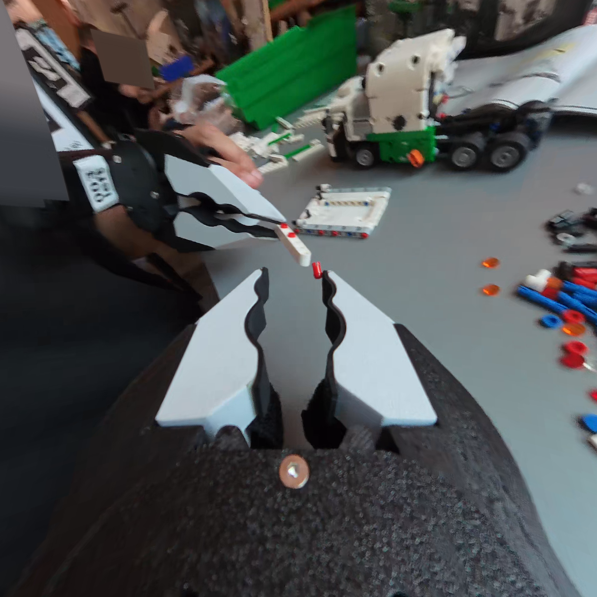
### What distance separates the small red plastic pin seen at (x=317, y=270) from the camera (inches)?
6.0

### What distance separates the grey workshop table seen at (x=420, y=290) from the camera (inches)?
7.5

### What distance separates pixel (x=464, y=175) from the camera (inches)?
9.8

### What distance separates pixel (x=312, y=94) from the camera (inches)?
22.2

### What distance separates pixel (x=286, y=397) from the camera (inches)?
6.9

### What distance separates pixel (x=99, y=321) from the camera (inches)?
9.4

